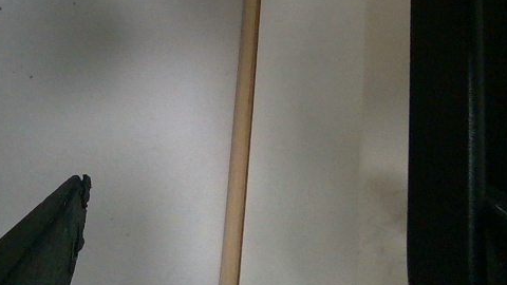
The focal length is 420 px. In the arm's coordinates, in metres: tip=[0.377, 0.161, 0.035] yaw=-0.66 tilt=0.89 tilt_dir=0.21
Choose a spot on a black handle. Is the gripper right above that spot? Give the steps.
Black handle: pixel (471, 80)
Going straight down, the gripper lands at: (48, 150)
Offset right in the picture ≈ 0.019 m
Offset up in the picture ≈ 0.023 m
Picture right, in the arm's axes = (cos(yaw), sin(yaw)) = (cos(-0.66), sin(-0.66)) = (0.790, -0.613)
Picture up, in the arm's axes = (-sin(yaw), cos(yaw)) = (0.613, 0.790)
Move = offset right × picture right + offset up × picture up = 0.019 × (0.790, -0.613) + 0.023 × (0.613, 0.790) = (0.029, 0.007) m
New position = tip + move = (0.377, 0.161) + (0.029, 0.007) = (0.406, 0.168) m
Length of the move = √(0.029² + 0.007²) = 0.030 m
Lined up (within 0.02 m)? 0.030 ≥ 0.02, so no
